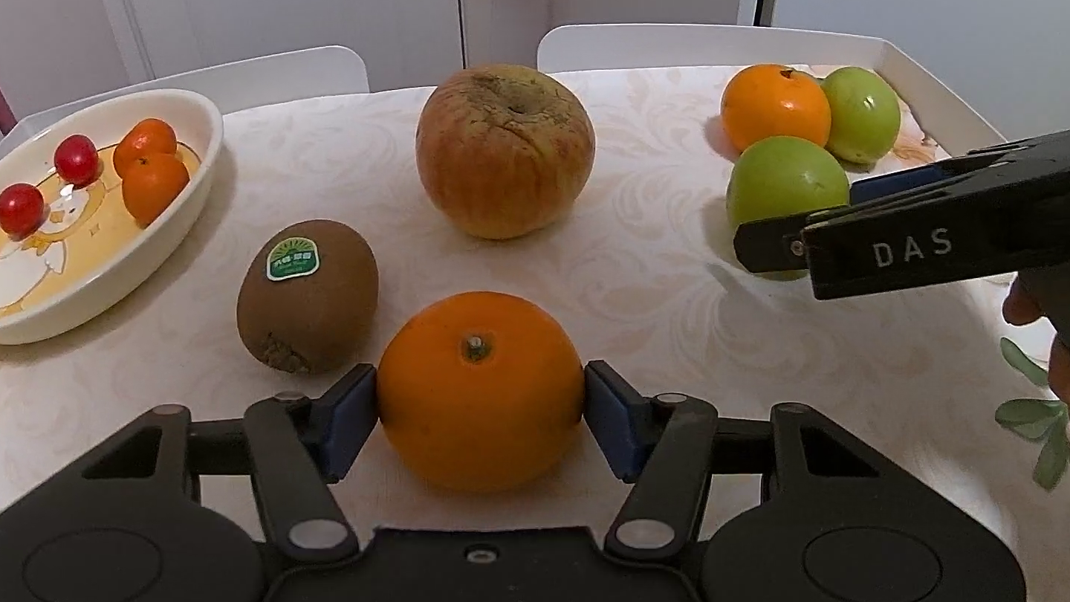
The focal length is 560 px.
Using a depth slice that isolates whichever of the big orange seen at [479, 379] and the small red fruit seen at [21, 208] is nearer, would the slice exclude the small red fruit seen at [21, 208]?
yes
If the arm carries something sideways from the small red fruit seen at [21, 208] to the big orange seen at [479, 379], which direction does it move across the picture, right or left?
right
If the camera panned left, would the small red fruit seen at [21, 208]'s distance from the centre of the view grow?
no
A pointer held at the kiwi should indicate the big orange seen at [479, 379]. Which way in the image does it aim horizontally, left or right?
right
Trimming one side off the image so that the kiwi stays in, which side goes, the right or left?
right
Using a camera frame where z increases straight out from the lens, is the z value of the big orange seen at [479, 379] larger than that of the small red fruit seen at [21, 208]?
no
